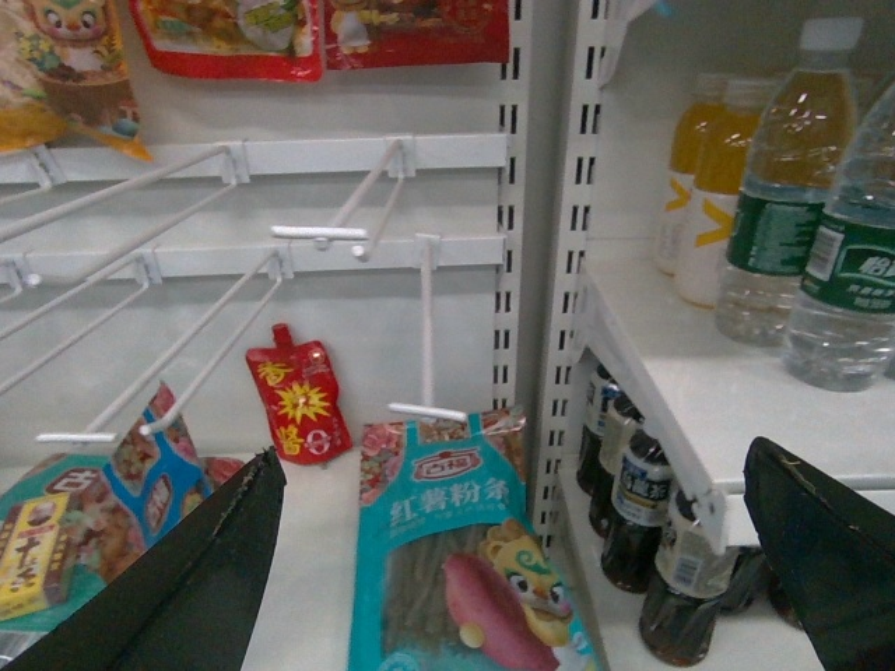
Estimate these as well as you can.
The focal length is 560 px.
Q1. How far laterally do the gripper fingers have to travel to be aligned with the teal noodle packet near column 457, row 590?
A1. 1 centimeter to the left

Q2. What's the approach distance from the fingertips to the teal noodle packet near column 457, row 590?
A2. about 23 centimeters

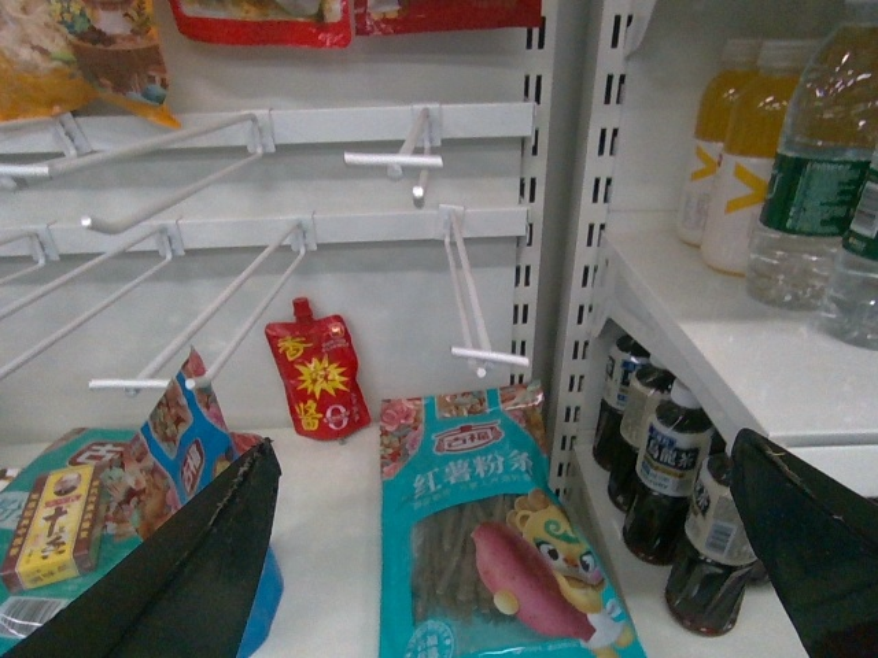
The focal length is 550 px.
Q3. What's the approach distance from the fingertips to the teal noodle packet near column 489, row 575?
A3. about 21 centimeters

